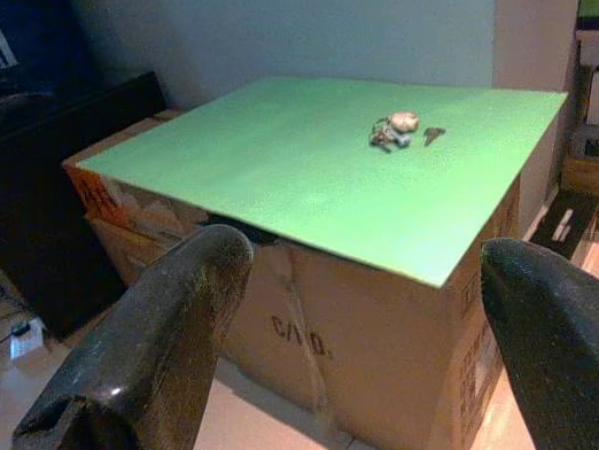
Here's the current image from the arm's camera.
The z-distance from the camera to the surface at x=484, y=80 is 70 cm.
From the viewpoint of this photo, the keys near x=399, y=130 is 61 cm away.
Along the camera's viewing axis, the surface at x=434, y=271 is 39 cm out.
The 3D distance between the surface at x=444, y=263 and the surface at x=484, y=80 comes to 43 cm.
Looking at the surface at x=444, y=263 and the surface at x=582, y=40, the one further back is the surface at x=582, y=40.
